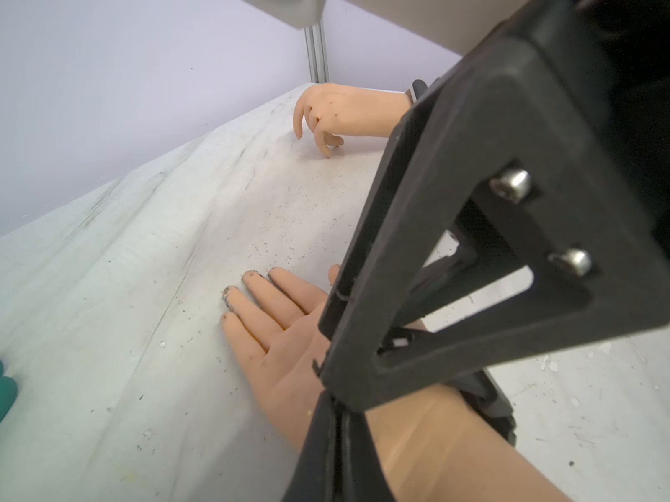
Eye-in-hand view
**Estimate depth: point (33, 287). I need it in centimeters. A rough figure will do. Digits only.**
25

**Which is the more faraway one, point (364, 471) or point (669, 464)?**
point (669, 464)

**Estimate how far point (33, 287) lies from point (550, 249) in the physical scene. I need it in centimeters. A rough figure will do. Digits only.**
36

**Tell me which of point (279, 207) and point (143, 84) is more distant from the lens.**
point (143, 84)

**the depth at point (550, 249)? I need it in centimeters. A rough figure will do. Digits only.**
6

